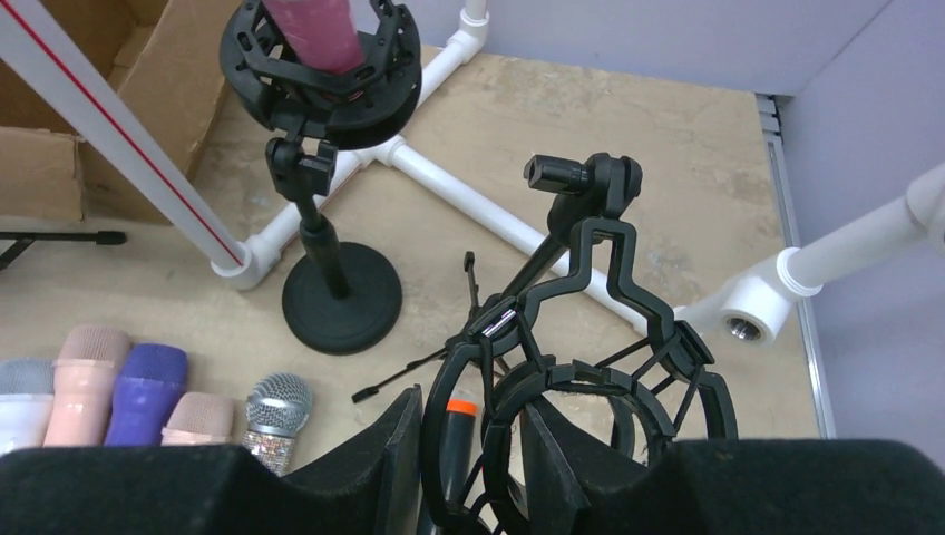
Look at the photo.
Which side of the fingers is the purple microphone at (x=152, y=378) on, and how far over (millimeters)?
253 mm to the left to line up with the purple microphone at (x=152, y=378).
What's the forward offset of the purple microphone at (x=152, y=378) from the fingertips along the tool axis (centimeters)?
14.2 cm or so.
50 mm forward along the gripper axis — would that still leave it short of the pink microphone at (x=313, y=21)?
yes
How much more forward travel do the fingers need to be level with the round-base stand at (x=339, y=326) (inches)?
8.2 in from the fingertips.
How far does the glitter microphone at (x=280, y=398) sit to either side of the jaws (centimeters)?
Roughly 15.3 cm to the left.
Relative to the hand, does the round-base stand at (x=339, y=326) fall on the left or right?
Left, I think.
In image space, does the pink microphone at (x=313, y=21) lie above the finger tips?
Yes.
